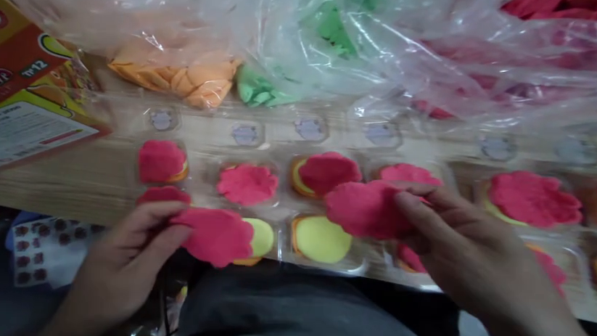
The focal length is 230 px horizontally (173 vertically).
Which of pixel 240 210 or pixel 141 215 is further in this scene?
pixel 240 210

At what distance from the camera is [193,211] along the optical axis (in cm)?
14.6

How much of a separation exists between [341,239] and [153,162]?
24.6 cm

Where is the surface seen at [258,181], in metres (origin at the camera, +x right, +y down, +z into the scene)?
(-0.046, 0.022, 0.267)

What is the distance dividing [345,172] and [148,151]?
0.236 metres

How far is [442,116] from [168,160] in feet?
1.176

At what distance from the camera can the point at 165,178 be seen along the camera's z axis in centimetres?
24.9

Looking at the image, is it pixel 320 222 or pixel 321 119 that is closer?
pixel 320 222

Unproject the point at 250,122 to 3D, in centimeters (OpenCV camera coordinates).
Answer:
(-6.3, -8.2, 30.8)

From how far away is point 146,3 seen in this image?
18.6cm

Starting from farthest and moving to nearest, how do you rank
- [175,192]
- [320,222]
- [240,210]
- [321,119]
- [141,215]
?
1. [321,119]
2. [320,222]
3. [240,210]
4. [175,192]
5. [141,215]

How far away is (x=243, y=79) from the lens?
0.281 meters

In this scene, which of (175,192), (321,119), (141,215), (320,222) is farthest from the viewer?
(321,119)

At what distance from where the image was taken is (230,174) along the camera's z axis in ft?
0.870

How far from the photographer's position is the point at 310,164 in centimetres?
28.7

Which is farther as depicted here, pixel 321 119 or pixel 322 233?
pixel 321 119

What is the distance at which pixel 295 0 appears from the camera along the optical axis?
0.199 metres

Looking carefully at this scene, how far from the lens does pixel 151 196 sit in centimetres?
23.1

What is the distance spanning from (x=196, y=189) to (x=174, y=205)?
0.409 ft

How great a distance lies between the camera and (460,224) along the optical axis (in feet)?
0.721

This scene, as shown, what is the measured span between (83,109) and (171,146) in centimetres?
11.7

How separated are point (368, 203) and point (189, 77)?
0.269 meters

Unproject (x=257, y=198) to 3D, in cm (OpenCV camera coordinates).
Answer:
(-4.7, 4.6, 26.8)
